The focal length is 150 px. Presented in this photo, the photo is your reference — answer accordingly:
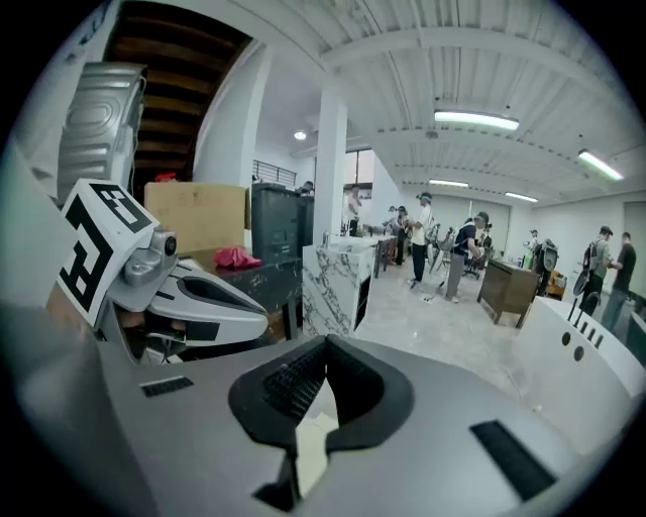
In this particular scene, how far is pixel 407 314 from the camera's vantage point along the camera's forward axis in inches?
67.49

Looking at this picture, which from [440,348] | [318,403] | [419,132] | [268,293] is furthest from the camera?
[419,132]

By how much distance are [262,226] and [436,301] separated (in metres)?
2.56

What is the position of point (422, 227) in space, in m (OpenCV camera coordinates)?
(1.662, -0.581, 2.371)

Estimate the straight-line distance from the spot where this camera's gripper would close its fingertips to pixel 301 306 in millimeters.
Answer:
1387

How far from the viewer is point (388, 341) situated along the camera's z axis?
127.1 cm

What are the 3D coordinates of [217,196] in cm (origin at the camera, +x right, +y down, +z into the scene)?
(-58.2, -34.7, 68.4)

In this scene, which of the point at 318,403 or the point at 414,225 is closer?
the point at 318,403

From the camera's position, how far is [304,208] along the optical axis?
6.166ft

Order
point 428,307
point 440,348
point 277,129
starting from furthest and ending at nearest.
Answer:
point 277,129
point 428,307
point 440,348

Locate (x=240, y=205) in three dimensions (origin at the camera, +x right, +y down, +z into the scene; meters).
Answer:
(-0.514, -0.335, 0.822)

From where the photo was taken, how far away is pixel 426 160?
3.11 meters

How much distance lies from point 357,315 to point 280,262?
35.59 inches

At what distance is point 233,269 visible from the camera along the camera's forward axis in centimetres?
40.5

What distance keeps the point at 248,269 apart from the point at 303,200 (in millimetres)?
1628

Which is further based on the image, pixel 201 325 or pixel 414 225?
pixel 414 225

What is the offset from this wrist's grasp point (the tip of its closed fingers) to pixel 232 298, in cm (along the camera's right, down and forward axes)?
(-9.3, -1.3, 4.0)

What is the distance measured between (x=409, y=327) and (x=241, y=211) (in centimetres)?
184.9

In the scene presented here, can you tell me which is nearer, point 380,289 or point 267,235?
point 267,235

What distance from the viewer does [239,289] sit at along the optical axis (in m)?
0.37

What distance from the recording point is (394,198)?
15.129 feet

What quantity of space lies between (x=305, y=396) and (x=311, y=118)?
17.143 feet

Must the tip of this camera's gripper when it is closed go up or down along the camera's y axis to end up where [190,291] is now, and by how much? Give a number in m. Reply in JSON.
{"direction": "up", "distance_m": 0.023}

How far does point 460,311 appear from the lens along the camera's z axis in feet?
5.62

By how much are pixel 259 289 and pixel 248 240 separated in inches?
29.81

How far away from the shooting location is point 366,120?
6.886ft

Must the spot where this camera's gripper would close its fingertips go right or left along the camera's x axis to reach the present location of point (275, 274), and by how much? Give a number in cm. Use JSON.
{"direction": "left", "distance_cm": 15.4}
